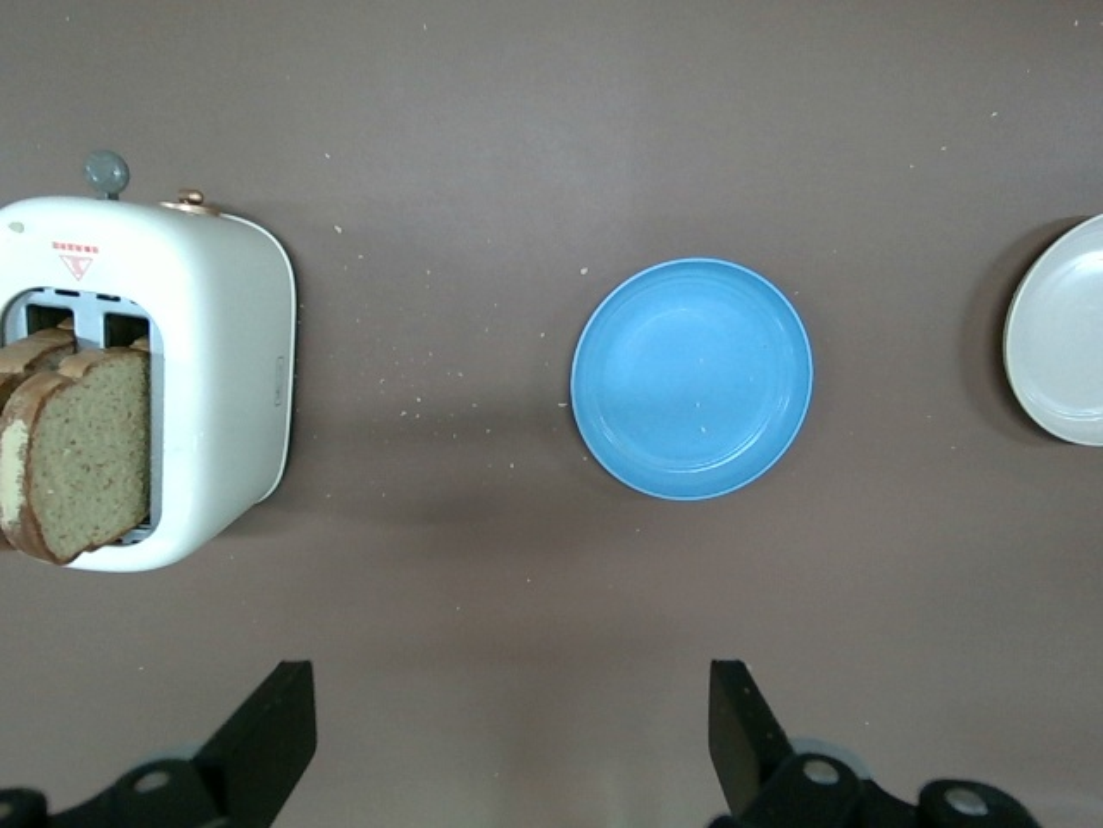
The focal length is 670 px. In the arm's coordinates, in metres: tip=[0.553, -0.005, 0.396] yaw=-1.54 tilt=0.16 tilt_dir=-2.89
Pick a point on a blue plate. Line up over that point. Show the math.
Blue plate: pixel (691, 375)
Going straight down, the gripper lands at: (526, 377)
Offset right in the picture ≈ 0.138 m
Offset up in the picture ≈ -0.001 m
Picture right, in the arm's axes = (cos(yaw), sin(yaw)) = (cos(-1.54), sin(-1.54)) = (0.031, -1.000)
Picture up, in the arm's axes = (-sin(yaw), cos(yaw)) = (1.000, 0.031)
Move = offset right × picture right + offset up × picture up = 0.138 × (0.031, -1.000) + (-0.001) × (1.000, 0.031) = (0.003, -0.138) m
New position = tip + move = (0.553, -0.005) + (0.003, -0.138) = (0.556, -0.143) m
Length of the move = √(0.003² + (-0.138)²) = 0.138 m
Already lined up (within 0.02 m)? 0.138 ≥ 0.02, so no
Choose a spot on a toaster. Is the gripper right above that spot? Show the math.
Toaster: pixel (181, 275)
Going straight down, the gripper lands at: (526, 377)
Offset right in the picture ≈ -0.191 m
Offset up in the picture ≈ 0.092 m
Picture right, in the arm's axes = (cos(yaw), sin(yaw)) = (cos(-1.54), sin(-1.54)) = (0.031, -1.000)
Picture up, in the arm's axes = (-sin(yaw), cos(yaw)) = (1.000, 0.031)
Move = offset right × picture right + offset up × picture up = -0.191 × (0.031, -1.000) + 0.092 × (1.000, 0.031) = (0.086, 0.194) m
New position = tip + move = (0.553, -0.005) + (0.086, 0.194) = (0.639, 0.189) m
Length of the move = √(0.086² + 0.194²) = 0.212 m
Lined up (within 0.02 m)? 0.212 ≥ 0.02, so no
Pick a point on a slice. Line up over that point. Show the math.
Slice: pixel (74, 423)
Going straight down, the gripper lands at: (526, 377)
Offset right in the picture ≈ -0.231 m
Offset up in the picture ≈ 0.020 m (measured parallel to the ground, though from here the point appears below the landing spot)
Picture right, in the arm's axes = (cos(yaw), sin(yaw)) = (cos(-1.54), sin(-1.54)) = (0.031, -1.000)
Picture up, in the arm's axes = (-sin(yaw), cos(yaw)) = (1.000, 0.031)
Move = offset right × picture right + offset up × picture up = -0.231 × (0.031, -1.000) + 0.020 × (1.000, 0.031) = (0.013, 0.232) m
New position = tip + move = (0.553, -0.005) + (0.013, 0.232) = (0.566, 0.227) m
Length of the move = √(0.013² + 0.232²) = 0.232 m
Already lined up (within 0.02 m)? 0.232 ≥ 0.02, so no
